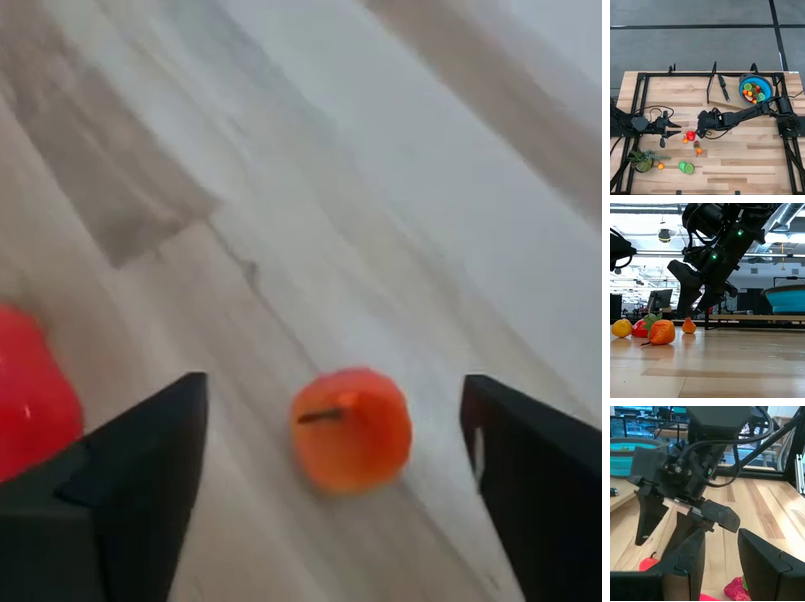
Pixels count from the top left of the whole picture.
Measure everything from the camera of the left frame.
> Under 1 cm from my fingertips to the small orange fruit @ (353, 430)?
No
